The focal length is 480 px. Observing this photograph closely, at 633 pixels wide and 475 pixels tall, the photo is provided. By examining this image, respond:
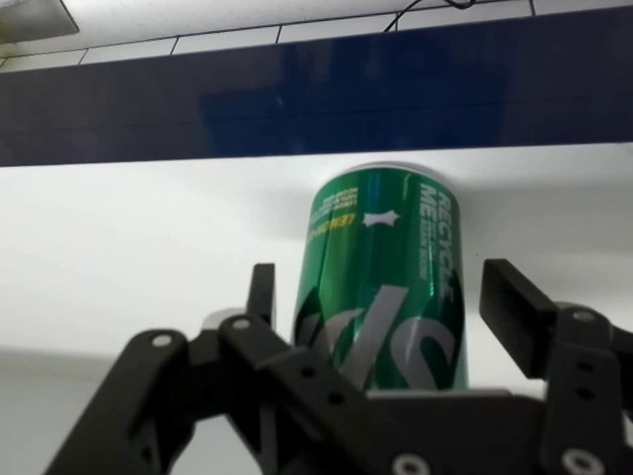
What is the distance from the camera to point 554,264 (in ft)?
0.708

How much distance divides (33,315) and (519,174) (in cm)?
35.7

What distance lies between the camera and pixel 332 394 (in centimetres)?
8.6

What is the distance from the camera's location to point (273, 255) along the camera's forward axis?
241 millimetres

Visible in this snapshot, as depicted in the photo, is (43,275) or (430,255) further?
(43,275)

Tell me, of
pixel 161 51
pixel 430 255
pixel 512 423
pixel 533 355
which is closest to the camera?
pixel 512 423

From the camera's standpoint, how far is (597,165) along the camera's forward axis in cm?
16.6

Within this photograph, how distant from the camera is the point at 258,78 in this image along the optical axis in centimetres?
21.2

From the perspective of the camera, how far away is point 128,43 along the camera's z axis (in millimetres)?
924

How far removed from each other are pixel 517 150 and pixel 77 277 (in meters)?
0.257

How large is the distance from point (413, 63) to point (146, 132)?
117mm

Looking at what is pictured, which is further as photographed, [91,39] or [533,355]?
[91,39]

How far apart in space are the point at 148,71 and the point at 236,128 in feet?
0.241

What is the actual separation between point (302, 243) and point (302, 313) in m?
0.075

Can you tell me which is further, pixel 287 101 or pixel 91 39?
pixel 91 39

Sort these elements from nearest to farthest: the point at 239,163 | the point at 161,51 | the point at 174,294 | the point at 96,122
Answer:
the point at 239,163 → the point at 96,122 → the point at 174,294 → the point at 161,51

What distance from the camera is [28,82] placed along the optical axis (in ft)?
0.813

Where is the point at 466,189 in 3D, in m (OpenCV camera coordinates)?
(0.056, -0.018, 0.183)

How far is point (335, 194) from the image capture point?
0.572 feet

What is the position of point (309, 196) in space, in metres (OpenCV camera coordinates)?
(-0.003, -0.017, 0.197)

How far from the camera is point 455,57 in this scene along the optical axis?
196mm

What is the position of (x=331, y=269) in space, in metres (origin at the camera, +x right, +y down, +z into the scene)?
(0.005, 0.010, 0.155)

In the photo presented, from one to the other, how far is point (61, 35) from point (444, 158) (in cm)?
100.5
